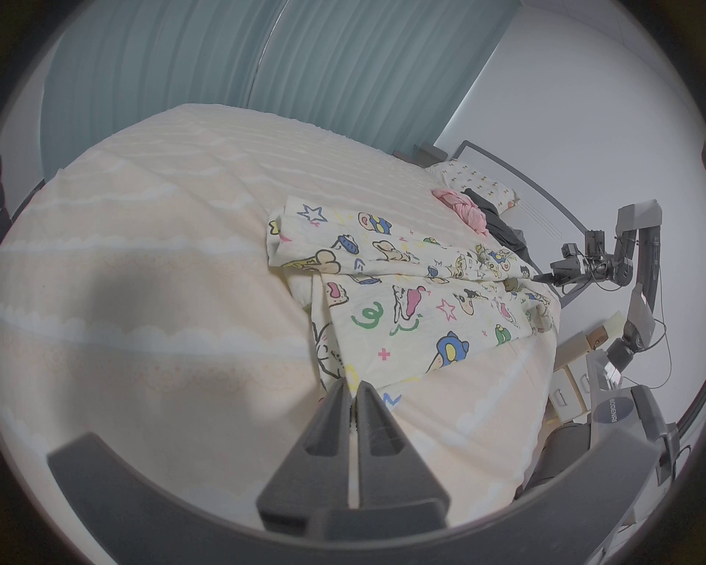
Determine the additional camera distance of the spot at [514, 308] over the spot at [229, 277]. I need it in centimeters. Leave out the unit. Answer: 14.9
whats closer to the camera the spot at [510, 218] or the spot at [421, 111] Answer: spot at [510, 218]
Along the viewing direction, how far away is the spot at [328, 249] (centimeters)? Leave out the unit. Answer: 12.6
How much distance separates the camera from the spot at [431, 183] (centimeters)? Leave out the unit. Answer: 98.6
how far away is the spot at [510, 218] from the spot at [421, 111]
I need it in centimeters. Leave out the unit. Answer: 120.2
The spot at [178, 290] — depth (centimeters)? Leave out the unit. Answer: 9.2
Give me the direct distance from the spot at [328, 249] to the spot at [431, 183]. I need it in centimeters. Leave out the unit. Answer: 113.0
